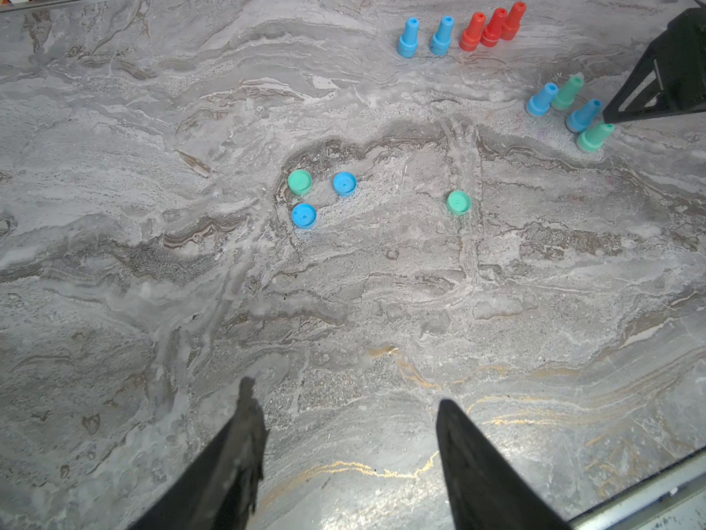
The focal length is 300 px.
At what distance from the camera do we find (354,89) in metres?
0.376

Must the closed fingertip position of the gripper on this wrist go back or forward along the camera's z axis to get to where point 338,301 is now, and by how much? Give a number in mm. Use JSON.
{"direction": "forward", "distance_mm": 198}

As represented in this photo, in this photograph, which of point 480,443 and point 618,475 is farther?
point 618,475

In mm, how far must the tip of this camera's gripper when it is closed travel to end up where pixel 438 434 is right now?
30

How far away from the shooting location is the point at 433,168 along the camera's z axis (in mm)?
348

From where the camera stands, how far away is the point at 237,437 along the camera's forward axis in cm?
7.9

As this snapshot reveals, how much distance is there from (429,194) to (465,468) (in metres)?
0.291

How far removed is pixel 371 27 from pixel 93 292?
1.508 ft

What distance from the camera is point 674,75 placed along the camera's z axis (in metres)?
0.259

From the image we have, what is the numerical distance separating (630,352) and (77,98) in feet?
2.187

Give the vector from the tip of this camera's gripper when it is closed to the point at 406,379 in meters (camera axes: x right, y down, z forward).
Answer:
(0.050, 0.052, 0.182)

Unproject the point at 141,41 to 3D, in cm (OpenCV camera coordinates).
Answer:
(-28.4, -28.1, 38.1)

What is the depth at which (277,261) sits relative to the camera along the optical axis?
304 millimetres

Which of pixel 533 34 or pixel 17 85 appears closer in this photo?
pixel 17 85

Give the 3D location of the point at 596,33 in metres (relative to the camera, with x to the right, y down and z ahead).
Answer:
(0.367, -0.326, 0.432)

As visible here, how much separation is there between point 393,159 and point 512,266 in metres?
0.173

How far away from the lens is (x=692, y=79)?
0.811 ft

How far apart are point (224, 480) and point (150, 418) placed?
0.251 m

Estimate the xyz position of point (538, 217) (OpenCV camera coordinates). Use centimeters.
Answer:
(21.0, -5.1, 33.6)

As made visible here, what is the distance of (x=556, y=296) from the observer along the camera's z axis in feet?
1.020

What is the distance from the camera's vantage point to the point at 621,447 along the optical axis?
275 mm

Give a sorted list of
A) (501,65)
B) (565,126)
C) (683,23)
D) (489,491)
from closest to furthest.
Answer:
(489,491) < (683,23) < (565,126) < (501,65)

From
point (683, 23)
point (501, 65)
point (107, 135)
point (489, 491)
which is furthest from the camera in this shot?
point (501, 65)

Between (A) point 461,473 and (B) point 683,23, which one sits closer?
(A) point 461,473

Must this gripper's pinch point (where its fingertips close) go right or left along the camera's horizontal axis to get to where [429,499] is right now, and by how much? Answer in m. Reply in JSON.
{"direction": "right", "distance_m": 0.063}

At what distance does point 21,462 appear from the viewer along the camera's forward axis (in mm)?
244

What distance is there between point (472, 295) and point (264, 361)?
0.213 meters
